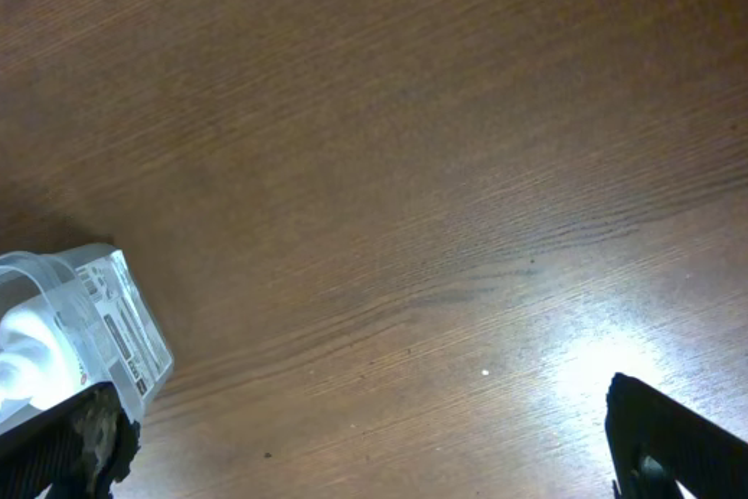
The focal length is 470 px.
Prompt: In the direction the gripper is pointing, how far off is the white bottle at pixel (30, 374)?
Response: Approximately 118 millimetres.

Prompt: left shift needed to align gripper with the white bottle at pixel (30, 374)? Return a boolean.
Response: True

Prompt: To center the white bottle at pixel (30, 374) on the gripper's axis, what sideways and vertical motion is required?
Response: 166 millimetres to the left; 95 millimetres down.

